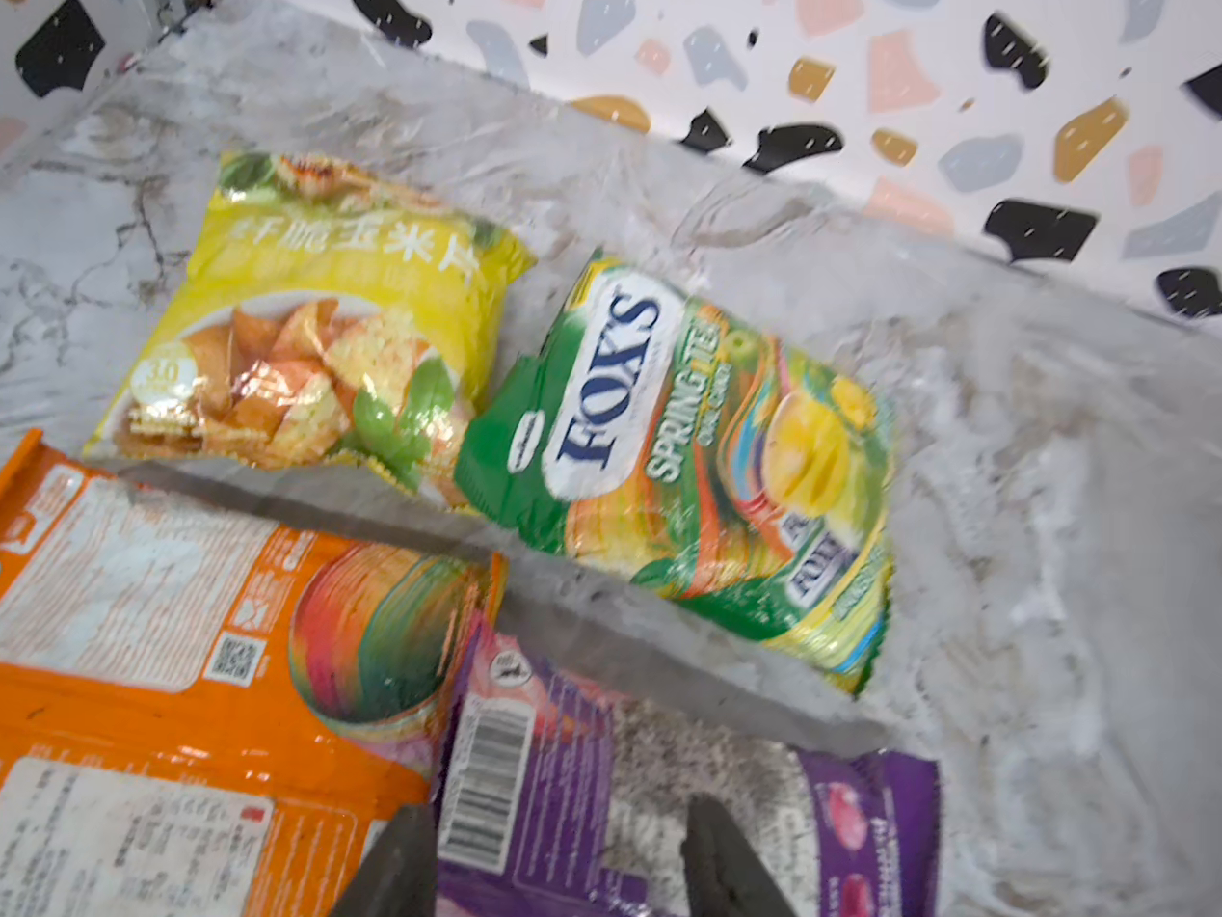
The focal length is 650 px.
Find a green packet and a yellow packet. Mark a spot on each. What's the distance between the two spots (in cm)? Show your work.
Green packet: at (677, 454), depth: about 21.4 cm
Yellow packet: at (317, 354), depth: about 20.5 cm
Gap across the image: about 11.9 cm
Depth gap = 21.4 - 20.5 = 0.9 cm
Distance = sqrt(gap across the image^2 + depth gap^2) = sqrt(11.9^2 + 0.9^2) = 11.9 cm
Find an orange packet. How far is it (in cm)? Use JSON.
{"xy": [144, 731], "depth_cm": 15.5}
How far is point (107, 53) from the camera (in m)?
0.377
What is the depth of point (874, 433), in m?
0.245
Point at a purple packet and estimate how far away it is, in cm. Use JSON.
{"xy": [573, 768], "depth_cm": 15.7}
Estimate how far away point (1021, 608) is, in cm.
25.3
